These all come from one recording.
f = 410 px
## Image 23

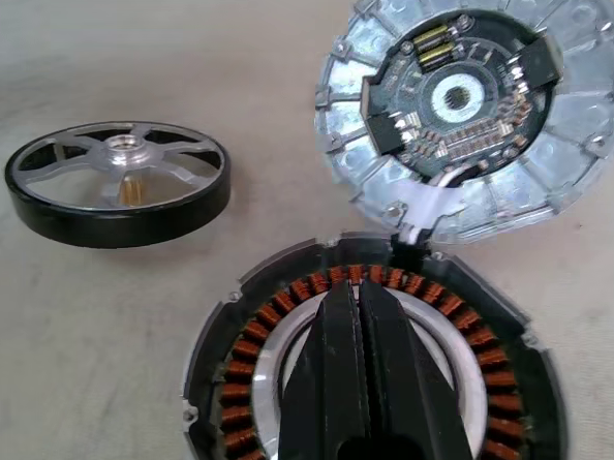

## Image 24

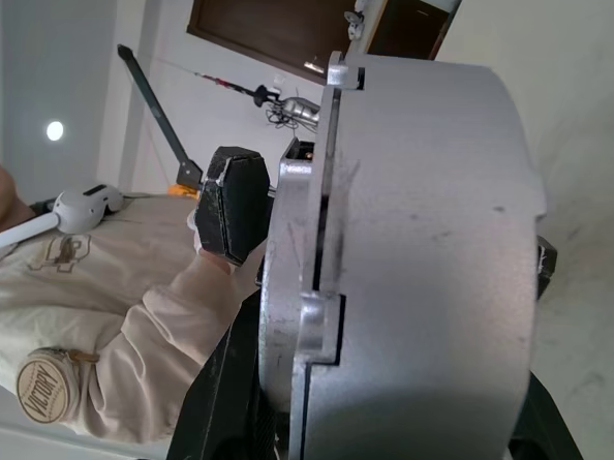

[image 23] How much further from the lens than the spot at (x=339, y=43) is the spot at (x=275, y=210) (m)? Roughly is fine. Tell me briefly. My estimate is 0.05 m.
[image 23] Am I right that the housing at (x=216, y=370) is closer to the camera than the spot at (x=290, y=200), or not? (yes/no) Yes.
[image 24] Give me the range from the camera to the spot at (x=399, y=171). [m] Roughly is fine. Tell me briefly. Roughly 0.06 m.
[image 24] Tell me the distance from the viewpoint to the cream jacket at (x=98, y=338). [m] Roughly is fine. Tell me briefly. Depth: 0.55 m.
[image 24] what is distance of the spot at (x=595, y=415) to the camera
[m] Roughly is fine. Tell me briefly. Approximately 0.17 m.
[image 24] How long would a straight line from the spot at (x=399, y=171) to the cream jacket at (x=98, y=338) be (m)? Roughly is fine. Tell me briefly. roughly 0.59 m
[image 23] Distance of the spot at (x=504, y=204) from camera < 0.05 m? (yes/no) No.
